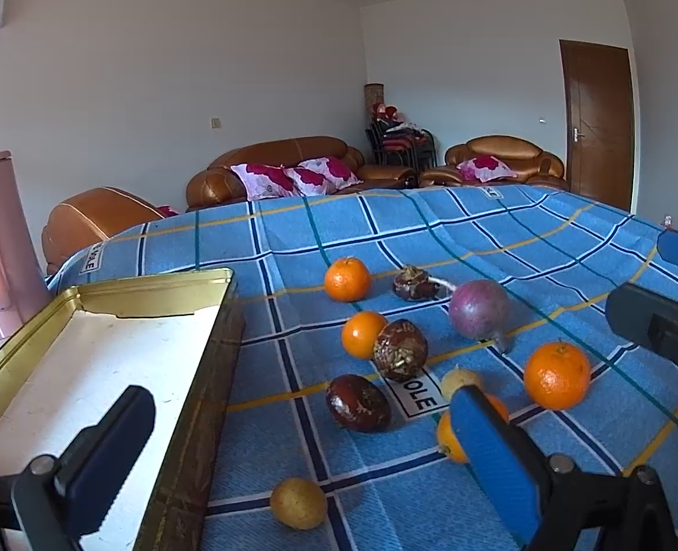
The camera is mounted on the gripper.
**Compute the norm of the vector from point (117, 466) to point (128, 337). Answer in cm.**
26

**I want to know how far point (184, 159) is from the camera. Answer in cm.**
255

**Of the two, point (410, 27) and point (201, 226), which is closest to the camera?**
point (201, 226)

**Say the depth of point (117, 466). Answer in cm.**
7

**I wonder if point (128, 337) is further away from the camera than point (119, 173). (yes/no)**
No.

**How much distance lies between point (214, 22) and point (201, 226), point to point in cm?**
302

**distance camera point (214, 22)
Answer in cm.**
239

